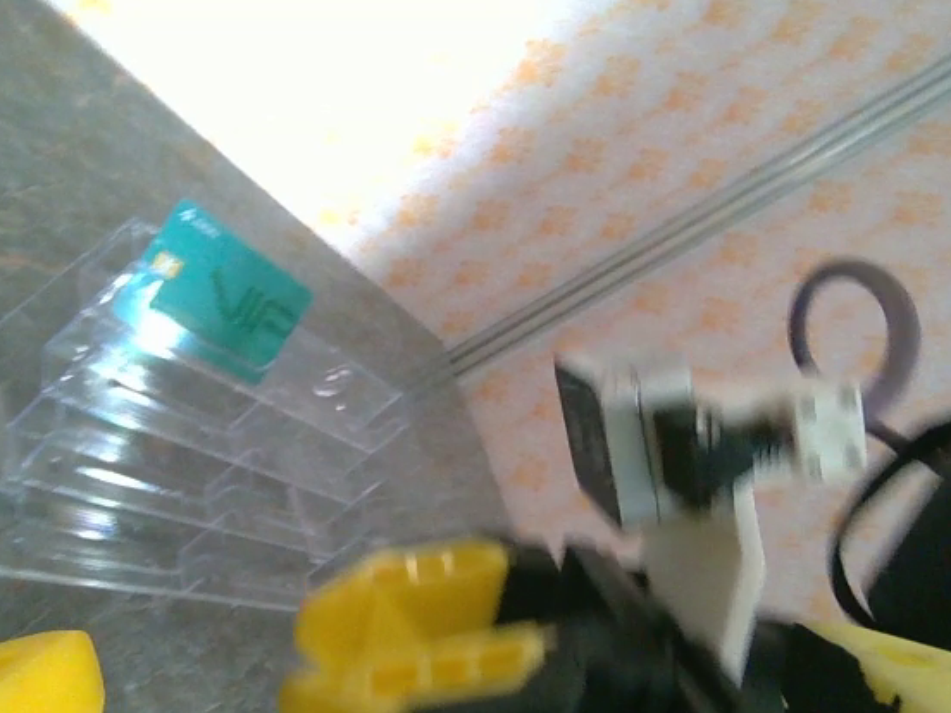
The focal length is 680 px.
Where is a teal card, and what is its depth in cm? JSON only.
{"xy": [235, 302], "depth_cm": 30.4}
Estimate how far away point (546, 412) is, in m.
0.932
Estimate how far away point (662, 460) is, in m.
0.156
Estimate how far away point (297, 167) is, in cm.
66.5
